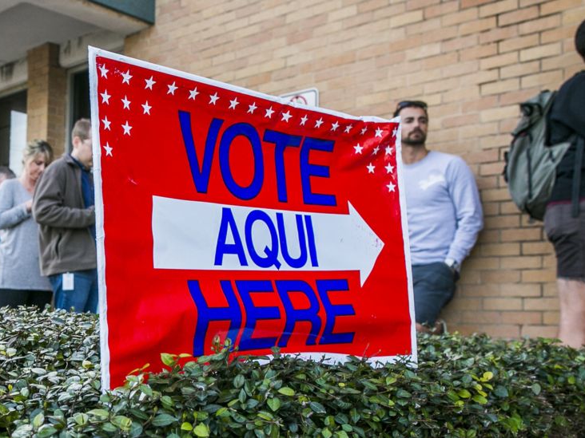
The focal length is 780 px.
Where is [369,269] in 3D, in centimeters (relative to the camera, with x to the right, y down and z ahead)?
(29, 19, 291)

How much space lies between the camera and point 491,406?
9.16ft

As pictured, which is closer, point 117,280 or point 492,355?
point 117,280

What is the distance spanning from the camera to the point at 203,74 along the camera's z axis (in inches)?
296

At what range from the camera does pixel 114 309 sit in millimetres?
2144

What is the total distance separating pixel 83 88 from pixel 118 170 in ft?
24.1

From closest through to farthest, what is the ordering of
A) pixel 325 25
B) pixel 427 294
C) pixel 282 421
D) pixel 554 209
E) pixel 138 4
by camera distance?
pixel 282 421 → pixel 554 209 → pixel 427 294 → pixel 325 25 → pixel 138 4

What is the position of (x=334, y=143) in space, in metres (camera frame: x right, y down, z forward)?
(0.16, -0.29, 2.94)

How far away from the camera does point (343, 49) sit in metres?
6.47

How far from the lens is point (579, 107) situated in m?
4.42

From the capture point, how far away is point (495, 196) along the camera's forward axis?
18.1ft

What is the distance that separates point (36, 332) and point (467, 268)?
3.44 metres

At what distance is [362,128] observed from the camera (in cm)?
307

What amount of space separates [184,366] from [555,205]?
115 inches

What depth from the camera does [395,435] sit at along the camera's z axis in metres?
2.36

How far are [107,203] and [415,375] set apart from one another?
1.15m

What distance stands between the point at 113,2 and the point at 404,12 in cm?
299

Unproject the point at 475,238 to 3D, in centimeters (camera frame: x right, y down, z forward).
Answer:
(127, 14, 537)

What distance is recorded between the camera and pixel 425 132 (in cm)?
548

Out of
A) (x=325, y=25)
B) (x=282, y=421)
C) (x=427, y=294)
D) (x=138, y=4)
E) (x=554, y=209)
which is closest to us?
(x=282, y=421)

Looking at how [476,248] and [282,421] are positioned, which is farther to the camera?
[476,248]

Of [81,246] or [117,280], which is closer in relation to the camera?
[117,280]

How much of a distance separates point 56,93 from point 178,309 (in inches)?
290
